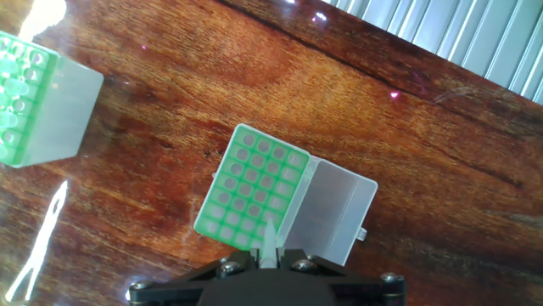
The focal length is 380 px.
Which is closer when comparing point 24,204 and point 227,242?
point 227,242

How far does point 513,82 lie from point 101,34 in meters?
0.581

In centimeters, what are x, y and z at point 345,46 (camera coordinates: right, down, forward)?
(10.0, -14.4, 53.7)

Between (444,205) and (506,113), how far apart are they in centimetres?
15.9

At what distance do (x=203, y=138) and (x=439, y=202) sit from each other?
350 mm

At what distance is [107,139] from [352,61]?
0.355m

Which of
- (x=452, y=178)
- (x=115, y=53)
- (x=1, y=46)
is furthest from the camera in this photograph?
(x=452, y=178)

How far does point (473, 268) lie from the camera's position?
1.841ft

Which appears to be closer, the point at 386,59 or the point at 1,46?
the point at 1,46

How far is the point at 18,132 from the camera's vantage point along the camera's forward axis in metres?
0.386

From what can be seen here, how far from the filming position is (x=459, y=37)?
547mm

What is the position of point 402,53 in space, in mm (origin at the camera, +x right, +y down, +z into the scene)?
(181, -134, 542)

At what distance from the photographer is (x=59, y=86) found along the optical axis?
41.4cm

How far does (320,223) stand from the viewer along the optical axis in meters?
0.500

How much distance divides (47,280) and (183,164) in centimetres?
24.5

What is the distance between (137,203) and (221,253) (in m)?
0.137

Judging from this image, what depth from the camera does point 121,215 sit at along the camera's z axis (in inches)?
20.89

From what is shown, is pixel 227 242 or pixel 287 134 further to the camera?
pixel 287 134

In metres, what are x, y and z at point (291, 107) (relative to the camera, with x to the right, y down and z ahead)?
(0.024, -0.059, 0.536)

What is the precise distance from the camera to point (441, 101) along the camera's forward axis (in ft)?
1.799

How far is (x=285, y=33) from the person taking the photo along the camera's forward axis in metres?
0.531

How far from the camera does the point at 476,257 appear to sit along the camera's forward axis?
0.561 meters

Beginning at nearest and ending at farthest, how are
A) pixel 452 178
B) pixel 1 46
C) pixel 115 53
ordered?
pixel 1 46 < pixel 115 53 < pixel 452 178
